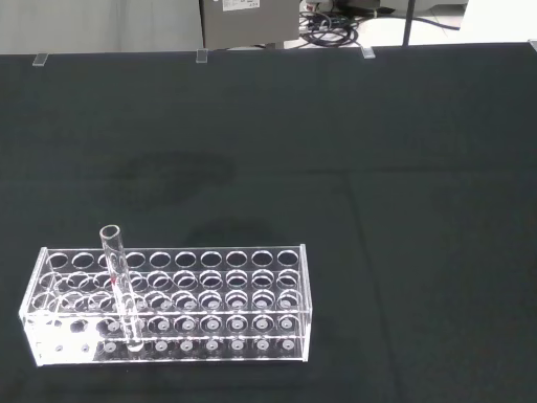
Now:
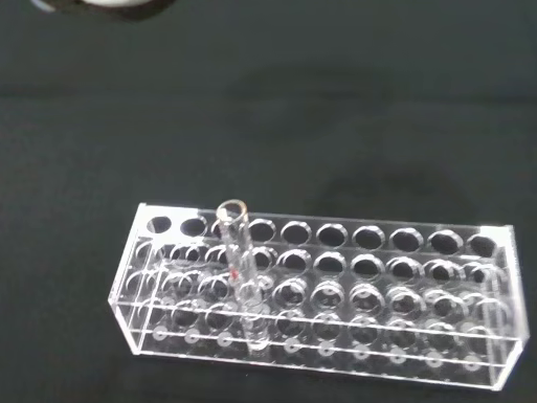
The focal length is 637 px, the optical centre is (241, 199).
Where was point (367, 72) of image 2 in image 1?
[216, 156]
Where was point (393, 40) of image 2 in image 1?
[234, 133]
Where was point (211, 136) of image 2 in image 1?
[97, 207]
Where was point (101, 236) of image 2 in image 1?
[8, 284]
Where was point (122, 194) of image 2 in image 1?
[27, 253]
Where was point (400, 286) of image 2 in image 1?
[234, 290]
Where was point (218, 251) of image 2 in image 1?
[103, 278]
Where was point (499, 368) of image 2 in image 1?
[303, 339]
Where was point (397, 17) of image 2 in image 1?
[237, 117]
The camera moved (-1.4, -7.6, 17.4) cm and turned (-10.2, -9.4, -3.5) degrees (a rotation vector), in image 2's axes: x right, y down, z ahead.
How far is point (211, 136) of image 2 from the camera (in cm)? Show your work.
Match in image 1: (97, 207)
Lens distortion: small
With the camera's turn undone = (97, 207) rotated by (10.2, 9.4, 3.5) degrees = (206, 88)
Parallax in y = 88 − 136 = -48 px
Pixels from centre = 88 − 199 = -111 px
Depth = (focal length × move down − pixels from centre × move ahead) ÷ parallax = (637 × (-7.6) − (-111) × 17.4) ÷ (-48) = (-4841.2 − (-1931.4)) ÷ (-48) = -2909.8 ÷ (-48) = 60.6 cm
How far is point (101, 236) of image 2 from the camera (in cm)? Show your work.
Match in image 1: (8, 284)
Lens distortion: small
With the camera's turn undone = (8, 284) rotated by (10.2, 9.4, 3.5) degrees = (121, 158)
Parallax in y = 158 − 236 = -78 px
Pixels from centre = 158 − 199 = -41 px
Depth = (focal length × move down − pixels from centre × move ahead) ÷ parallax = (637 × (-7.6) − (-41) × 17.4) ÷ (-78) = (-4841.2 − (-713.4)) ÷ (-78) = -4127.8 ÷ (-78) = 52.9 cm
